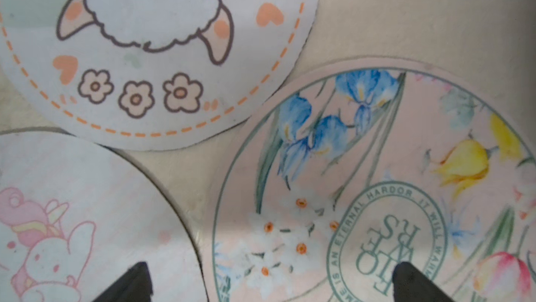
Considering only the image's vertical axis, the way the floral coaster at 384,186 lies from the unicorn coaster at 33,245 is up.
direction to move the floral coaster at 384,186 to reach the unicorn coaster at 33,245, left or right: left
The sheep coaster at 150,30 is placed, relative to the floral coaster at 384,186, to the left in this shot.
The way the sheep coaster at 150,30 must go, vertically in the frame, to land at the floral coaster at 384,186 is down.
